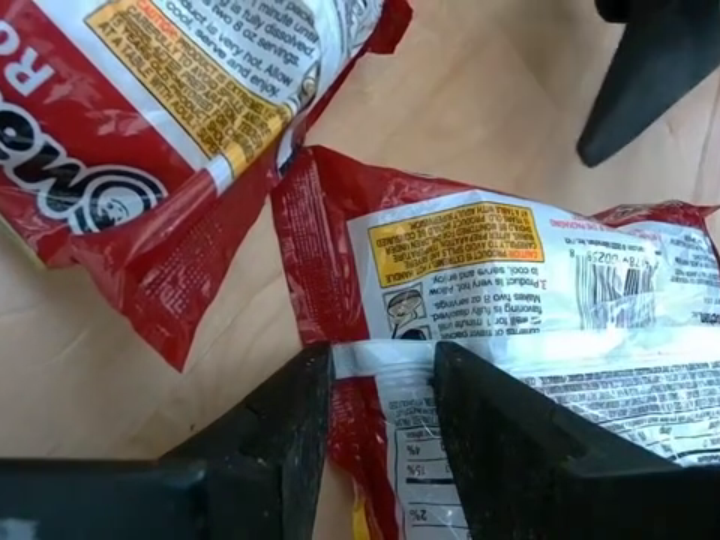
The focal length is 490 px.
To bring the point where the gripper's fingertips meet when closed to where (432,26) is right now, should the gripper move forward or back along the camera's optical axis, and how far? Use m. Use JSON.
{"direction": "forward", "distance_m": 0.037}

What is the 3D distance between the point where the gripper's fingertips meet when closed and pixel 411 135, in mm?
63

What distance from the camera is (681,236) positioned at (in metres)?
0.127

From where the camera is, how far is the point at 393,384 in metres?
0.104

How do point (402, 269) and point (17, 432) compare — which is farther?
point (402, 269)

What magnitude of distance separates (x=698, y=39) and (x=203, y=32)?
0.154 metres

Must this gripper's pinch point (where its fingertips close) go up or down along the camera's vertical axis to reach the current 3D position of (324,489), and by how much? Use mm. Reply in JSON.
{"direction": "down", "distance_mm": 27}

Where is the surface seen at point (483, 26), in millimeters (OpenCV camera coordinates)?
(40, -80, 162)

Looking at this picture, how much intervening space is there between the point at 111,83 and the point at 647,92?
0.487 feet

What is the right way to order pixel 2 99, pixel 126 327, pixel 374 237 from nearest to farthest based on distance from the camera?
pixel 2 99
pixel 126 327
pixel 374 237

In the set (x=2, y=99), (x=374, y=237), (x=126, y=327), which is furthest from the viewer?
(x=374, y=237)

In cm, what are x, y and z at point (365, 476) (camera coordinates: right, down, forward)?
(0.1, 4.5, 10.5)

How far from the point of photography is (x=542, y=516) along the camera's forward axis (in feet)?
0.201

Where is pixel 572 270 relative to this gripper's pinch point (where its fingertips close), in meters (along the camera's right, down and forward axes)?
(0.043, -0.020, 0.001)

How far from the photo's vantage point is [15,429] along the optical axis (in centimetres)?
7.4

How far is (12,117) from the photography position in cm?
6.3

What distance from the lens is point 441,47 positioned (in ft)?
0.484

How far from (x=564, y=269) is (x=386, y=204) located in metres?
0.042

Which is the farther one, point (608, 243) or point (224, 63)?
point (608, 243)

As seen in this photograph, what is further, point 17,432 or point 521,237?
point 521,237

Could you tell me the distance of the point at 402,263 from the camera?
107 mm

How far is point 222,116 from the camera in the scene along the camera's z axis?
0.075 metres

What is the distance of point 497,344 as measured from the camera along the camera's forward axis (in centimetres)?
10.1

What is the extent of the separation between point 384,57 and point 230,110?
0.072 meters

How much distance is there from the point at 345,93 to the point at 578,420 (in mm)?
93

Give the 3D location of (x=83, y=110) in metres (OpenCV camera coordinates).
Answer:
(-0.038, -0.022, 0.065)
